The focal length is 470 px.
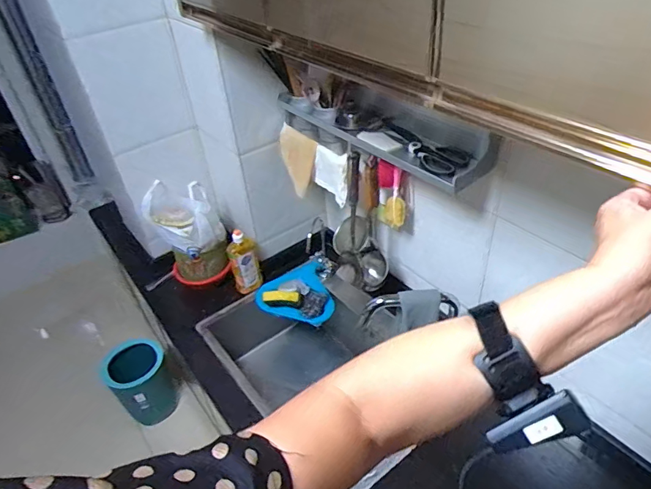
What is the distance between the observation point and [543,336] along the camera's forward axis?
0.329m

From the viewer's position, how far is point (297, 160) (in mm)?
1160

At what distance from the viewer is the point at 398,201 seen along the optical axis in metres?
1.063

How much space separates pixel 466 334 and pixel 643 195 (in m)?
0.184

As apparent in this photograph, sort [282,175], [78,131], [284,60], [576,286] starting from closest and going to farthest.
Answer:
[576,286] → [284,60] → [282,175] → [78,131]

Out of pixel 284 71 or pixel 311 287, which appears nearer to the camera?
pixel 284 71

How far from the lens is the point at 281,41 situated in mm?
727

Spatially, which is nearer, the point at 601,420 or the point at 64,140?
the point at 601,420

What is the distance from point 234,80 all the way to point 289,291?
0.563m

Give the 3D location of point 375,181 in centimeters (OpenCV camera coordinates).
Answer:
(11.1, -13.9, 103.5)

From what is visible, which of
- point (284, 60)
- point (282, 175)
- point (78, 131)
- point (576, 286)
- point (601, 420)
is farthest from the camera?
point (78, 131)

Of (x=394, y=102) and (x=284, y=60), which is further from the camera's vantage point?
(x=284, y=60)

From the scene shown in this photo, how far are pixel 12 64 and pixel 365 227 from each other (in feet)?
4.473

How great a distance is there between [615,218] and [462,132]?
0.557 metres

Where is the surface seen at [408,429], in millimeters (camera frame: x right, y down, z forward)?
(61, 136, 344)

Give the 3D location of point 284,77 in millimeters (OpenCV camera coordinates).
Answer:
(-98, -402, 1124)

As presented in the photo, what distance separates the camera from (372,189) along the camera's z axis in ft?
3.472

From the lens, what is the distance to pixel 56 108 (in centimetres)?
211.8

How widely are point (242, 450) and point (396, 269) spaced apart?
102.6cm

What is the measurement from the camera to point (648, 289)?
1.044 feet

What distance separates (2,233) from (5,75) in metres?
0.990

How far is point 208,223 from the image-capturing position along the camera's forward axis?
1291 millimetres

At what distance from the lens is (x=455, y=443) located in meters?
0.990
